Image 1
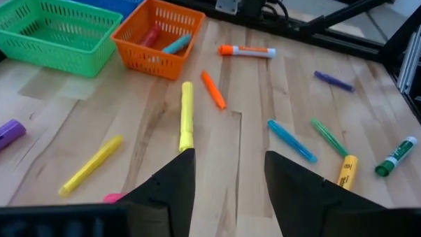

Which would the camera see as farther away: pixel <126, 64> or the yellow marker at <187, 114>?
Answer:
Pixel <126, 64>
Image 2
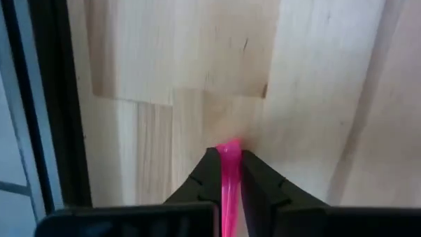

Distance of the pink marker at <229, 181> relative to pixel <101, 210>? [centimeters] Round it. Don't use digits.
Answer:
Eight centimetres
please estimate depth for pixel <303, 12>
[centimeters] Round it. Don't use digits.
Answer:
Nine centimetres
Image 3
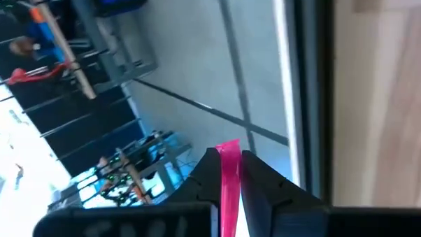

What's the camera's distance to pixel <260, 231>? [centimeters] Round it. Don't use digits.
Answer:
Seven centimetres
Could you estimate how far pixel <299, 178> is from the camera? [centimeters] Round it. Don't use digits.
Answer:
Nineteen centimetres
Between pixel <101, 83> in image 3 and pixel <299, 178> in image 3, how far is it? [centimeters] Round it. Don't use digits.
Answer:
Two hundred fifty-seven centimetres
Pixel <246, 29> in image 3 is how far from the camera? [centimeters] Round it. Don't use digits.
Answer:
One hundred thirty-five centimetres
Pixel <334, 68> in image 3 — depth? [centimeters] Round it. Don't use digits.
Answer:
Fourteen centimetres
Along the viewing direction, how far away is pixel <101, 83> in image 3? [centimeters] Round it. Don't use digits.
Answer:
Two hundred forty centimetres
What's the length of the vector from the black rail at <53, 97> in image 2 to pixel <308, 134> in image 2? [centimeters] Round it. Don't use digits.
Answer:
Twelve centimetres
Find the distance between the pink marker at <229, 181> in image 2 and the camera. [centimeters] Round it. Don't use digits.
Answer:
Ten centimetres
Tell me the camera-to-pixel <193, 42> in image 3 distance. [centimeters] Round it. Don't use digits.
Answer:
One hundred eighty-seven centimetres
